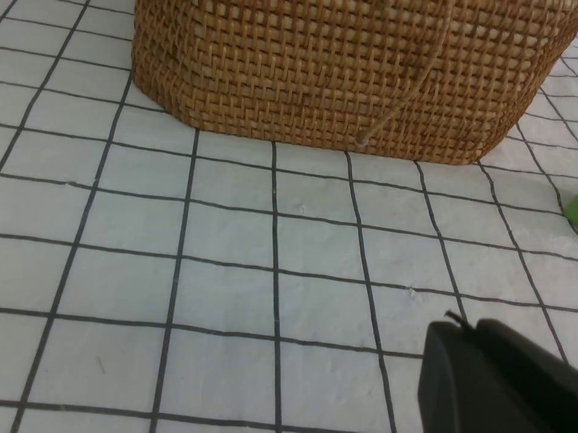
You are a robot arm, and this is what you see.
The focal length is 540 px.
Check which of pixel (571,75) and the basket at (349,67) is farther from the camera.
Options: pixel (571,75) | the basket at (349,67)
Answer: pixel (571,75)
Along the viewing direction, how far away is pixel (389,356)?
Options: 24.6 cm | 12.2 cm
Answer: 24.6 cm
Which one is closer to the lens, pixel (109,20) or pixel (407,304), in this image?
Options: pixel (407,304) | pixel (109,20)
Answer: pixel (407,304)
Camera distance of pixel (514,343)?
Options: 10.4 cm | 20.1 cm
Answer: 10.4 cm
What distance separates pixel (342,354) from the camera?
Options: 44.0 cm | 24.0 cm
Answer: 24.0 cm
